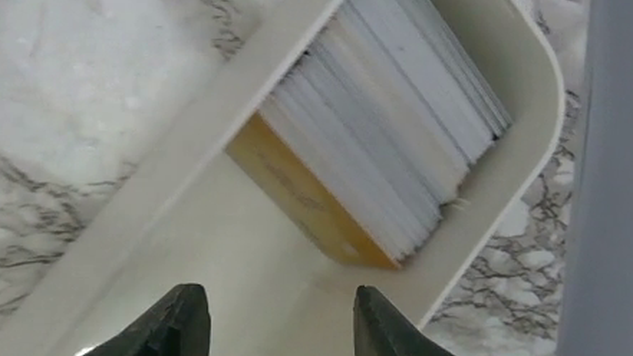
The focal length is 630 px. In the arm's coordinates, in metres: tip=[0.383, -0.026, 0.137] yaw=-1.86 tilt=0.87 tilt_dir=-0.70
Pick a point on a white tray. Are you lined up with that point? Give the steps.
White tray: at (188, 226)
Going straight down, the gripper lands at: (168, 241)
Error right in the picture ≈ 0.009 m
Error up in the picture ≈ 0.006 m
Picture right, in the arm's axes = (cos(yaw), sin(yaw)) = (cos(-1.86), sin(-1.86)) = (-0.285, -0.958)
Picture up, in the arm's axes = (-sin(yaw), cos(yaw)) = (0.958, -0.285)
Move = error right × picture right + error up × picture up = 0.009 × (-0.285, -0.958) + 0.006 × (0.958, -0.285) = (0.003, -0.010) m
Goal = tip + move = (0.383, -0.026) + (0.003, -0.010) = (0.386, -0.036) m
Length of the move = √(0.003² + (-0.010)²) = 0.010 m
Lined up (within 0.02 m)? 0.010 < 0.02, so yes
